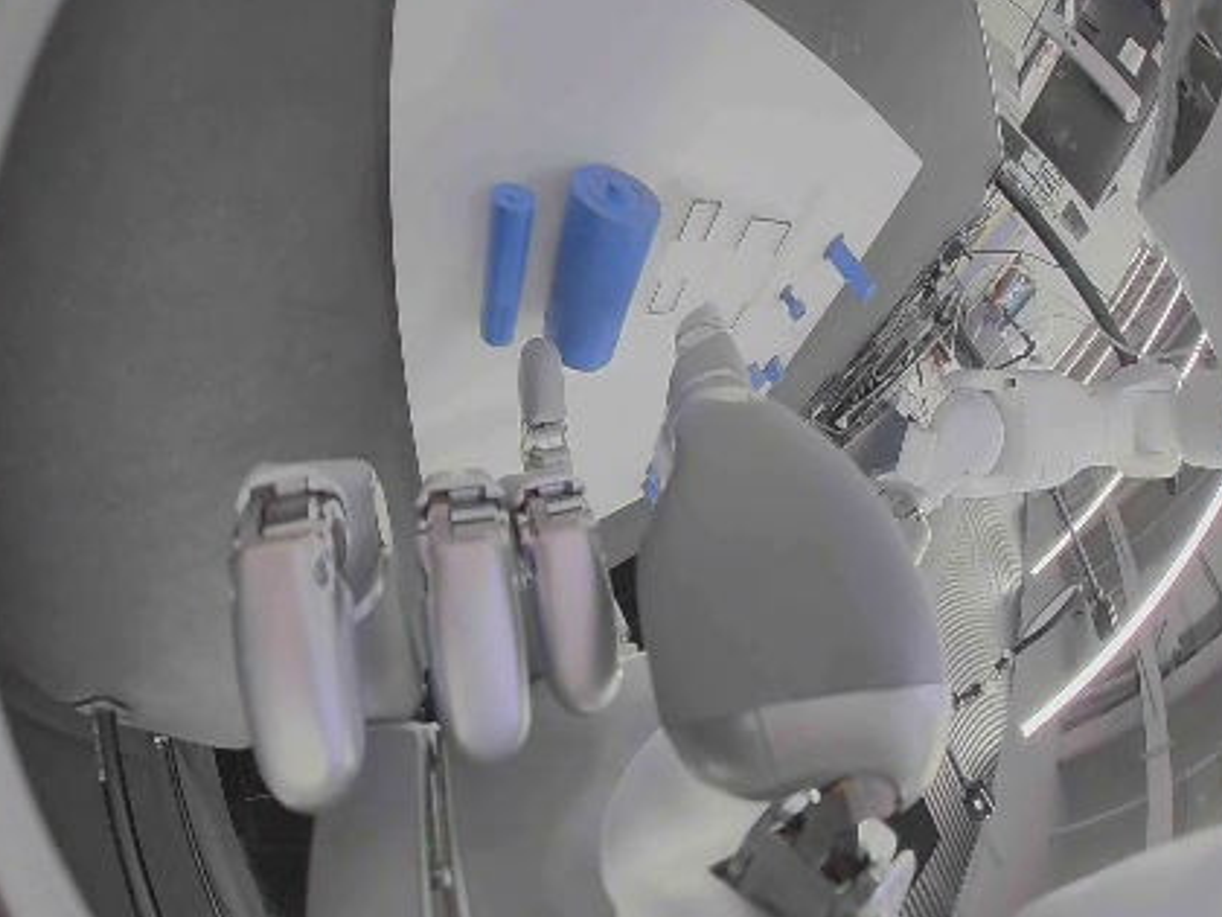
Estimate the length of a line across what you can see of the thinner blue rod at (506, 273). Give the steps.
Real size ≈ 5.1 cm
Opposite edges: (501, 345), (513, 186)
Size in the image = √((513 − 501)² + (345 − 186)²) = 159 px
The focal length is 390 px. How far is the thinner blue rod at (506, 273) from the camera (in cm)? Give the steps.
Distance = focal length × real size ÷ size in the image = 390 × 5.1 ÷ 159 = 12.5 cm
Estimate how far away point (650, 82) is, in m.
0.115
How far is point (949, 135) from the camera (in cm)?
26.2
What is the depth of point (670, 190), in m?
0.156
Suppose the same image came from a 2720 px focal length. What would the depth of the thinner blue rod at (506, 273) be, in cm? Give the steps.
Distance = focal length × real size ÷ size in the image = 2720 × 5.1 ÷ 159 = 87.2 cm
